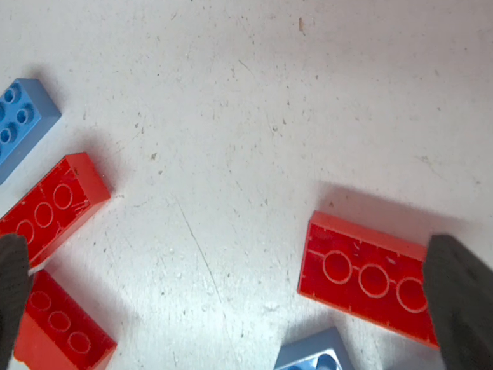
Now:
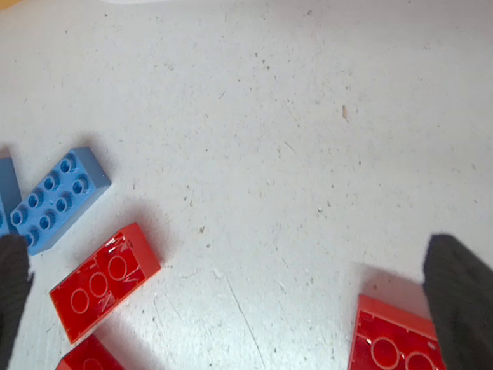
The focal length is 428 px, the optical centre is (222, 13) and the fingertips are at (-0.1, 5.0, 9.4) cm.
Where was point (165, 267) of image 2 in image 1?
[116, 197]
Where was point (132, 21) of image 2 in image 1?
out of view
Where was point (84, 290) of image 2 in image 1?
[30, 221]
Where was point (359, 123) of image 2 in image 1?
[316, 34]
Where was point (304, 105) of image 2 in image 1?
[259, 20]
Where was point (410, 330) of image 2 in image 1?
[363, 241]
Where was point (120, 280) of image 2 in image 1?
[65, 209]
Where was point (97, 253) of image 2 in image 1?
[42, 182]
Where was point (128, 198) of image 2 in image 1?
[78, 128]
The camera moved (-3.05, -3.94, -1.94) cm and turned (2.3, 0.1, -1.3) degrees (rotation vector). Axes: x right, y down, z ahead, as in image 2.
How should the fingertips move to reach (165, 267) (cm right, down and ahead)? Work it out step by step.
Match in image 1: (116, 197)
Lens distortion: small
With the camera's turn undone = (116, 197) rotated by (-2.3, -0.1, 1.3) degrees = (109, 215)
Parallax in x = 109 - 165 = -56 px
Pixels from centre = 109 - 222 = -113 px
Depth = (focal length · move right - pixels from centre · move ahead) / parallax = (428 · (-3.05) - (-113) · (-1.94)) / (-56) = (-1305.4 - 219.22) / (-56) = -1524.62 / (-56) = 27.2 cm
Right of the camera ≈ -3.6 cm
Down from the camera ≈ 15.1 cm
From the fingertips = (right, down, depth) - fingertips = (-3.6, 15.1, 27.2) - (-0.1, 5.0, 9.4) = (-3.5, 10.1, 17.8) cm
Is that point where the fingertips would close? no
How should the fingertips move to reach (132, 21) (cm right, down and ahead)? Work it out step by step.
Match in image 1: out of view, so can't triangulate
Estimated depth ≈ 31.6 cm
Right of the camera = (x - centre x) · depth / focal length = (132 - 222) · 31.6 / 428 = -6.6 cm
Down from the camera = (y - centre y) · depth / focal length = (21 - 13) · 31.6 / 428 = 0.6 cm
From the fingertips = (right, down, depth) - fingertips = (-6.6, 0.6, 31.6) - (-0.1, 5.0, 9.4) = (-6.5, -4.4, 22.2) cm
Is that point where the fingertips would close? no
